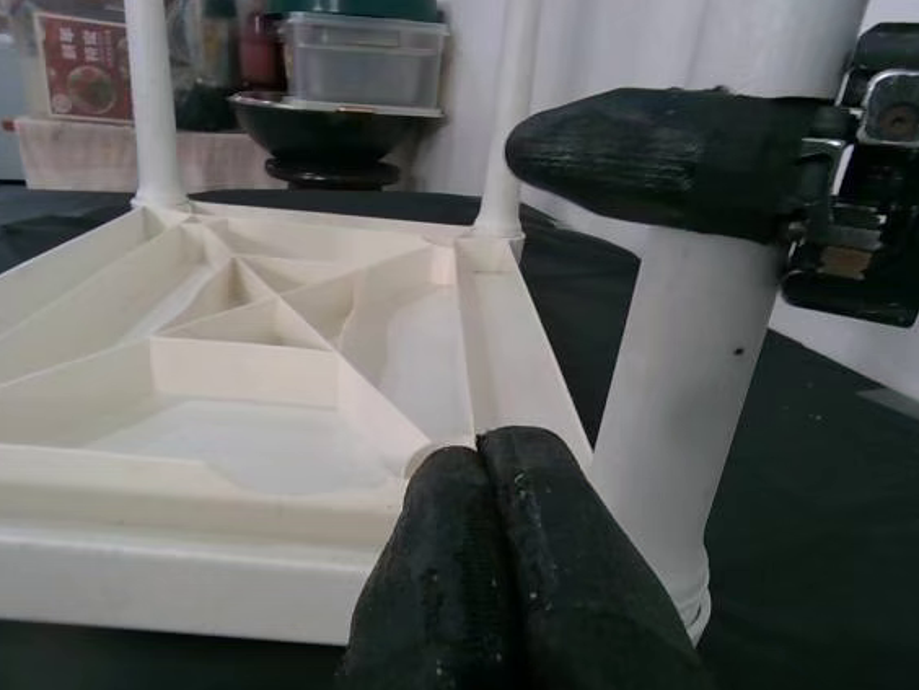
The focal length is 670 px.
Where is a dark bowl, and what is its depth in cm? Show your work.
Pixel: (297, 134)
Opposite edges: (238, 120), (396, 146)
Size in the image = sqrt((396 - 238)^2 + (146 - 120)^2) = 160 px
True size ≈ 23.5 cm
Distance = focal length * true size / size in the image = 670 * 23.5 / 160 = 98.4 cm
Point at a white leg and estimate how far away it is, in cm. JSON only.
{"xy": [706, 289], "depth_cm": 14.4}
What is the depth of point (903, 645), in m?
0.23
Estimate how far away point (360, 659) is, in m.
0.06
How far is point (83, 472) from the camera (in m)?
0.19
